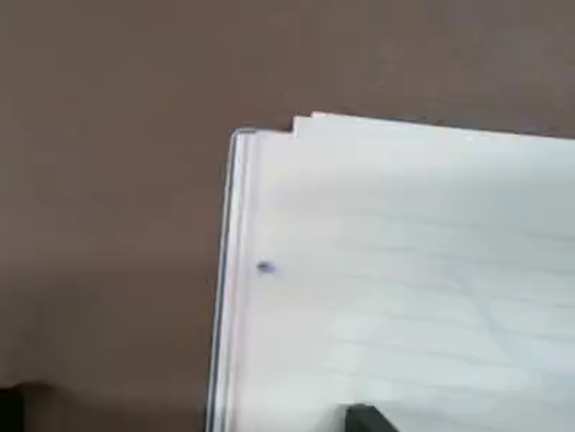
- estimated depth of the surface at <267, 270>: 14 centimetres.
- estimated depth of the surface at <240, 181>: 14 centimetres.
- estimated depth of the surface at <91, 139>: 14 centimetres.
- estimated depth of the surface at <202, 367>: 14 centimetres.
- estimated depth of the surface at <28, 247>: 14 centimetres.
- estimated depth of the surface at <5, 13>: 14 centimetres.
